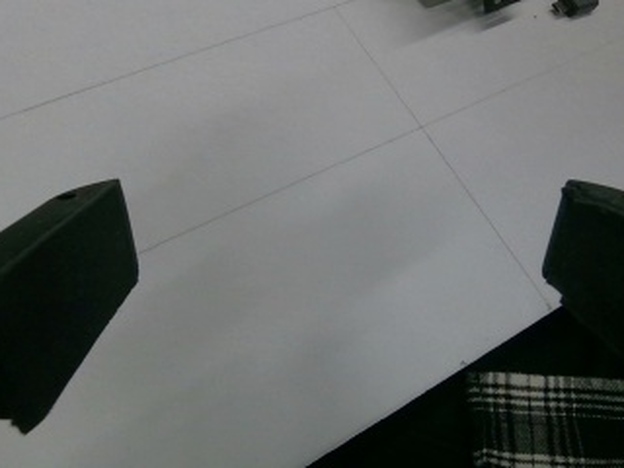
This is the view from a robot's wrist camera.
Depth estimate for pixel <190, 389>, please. 166 mm.
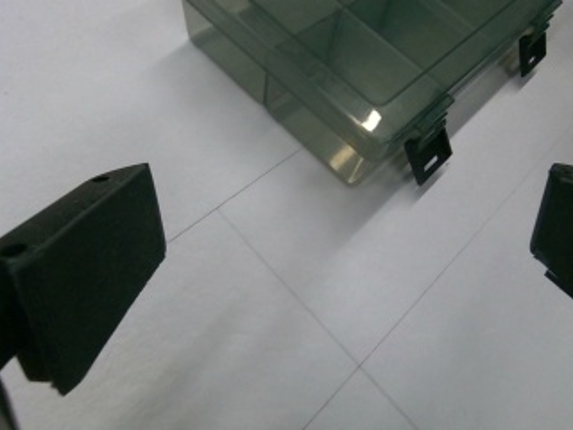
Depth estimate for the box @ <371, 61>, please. 186 mm.
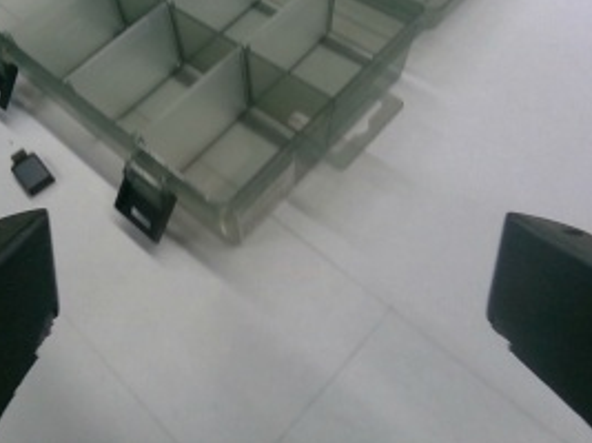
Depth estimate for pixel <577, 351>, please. 84 mm.
